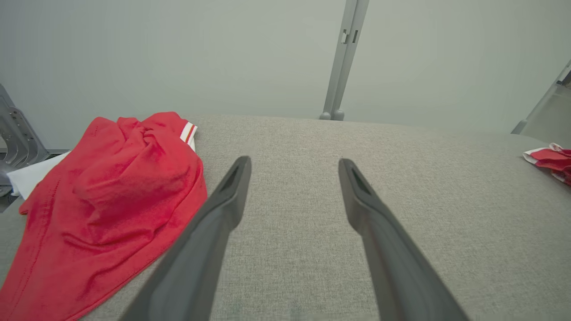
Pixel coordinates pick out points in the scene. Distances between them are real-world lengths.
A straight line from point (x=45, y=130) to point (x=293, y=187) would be 87.8 centimeters long.
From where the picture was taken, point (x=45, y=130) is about 66.0 centimeters away.
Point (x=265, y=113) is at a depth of 72.1 centimeters.
